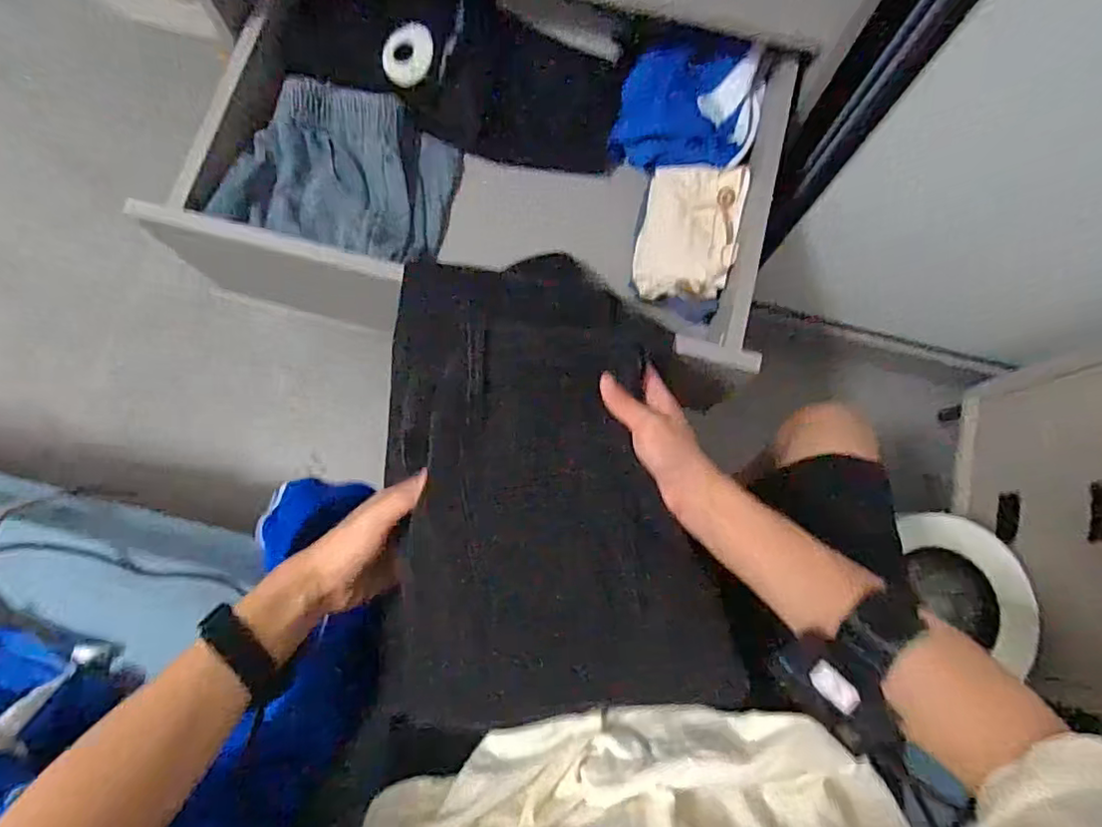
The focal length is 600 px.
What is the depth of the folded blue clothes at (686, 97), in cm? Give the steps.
Edges: (617, 113), (760, 112)
Real size ≈ 18.7 cm
Apparent size = sqrt((760 - 617)^2 + (113 - 112)^2) = 143 px
Depth = focal length * real size / apparent size = 600 * 18.7 / 143 = 78.5 cm
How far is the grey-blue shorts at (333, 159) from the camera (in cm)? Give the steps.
Edges: (227, 170), (447, 227)
Real size ≈ 28.9 cm
Apparent size = sqrt((447 - 227)^2 + (227 - 170)^2) = 227 px
Depth = focal length * real size / apparent size = 600 * 28.9 / 227 = 76.4 cm
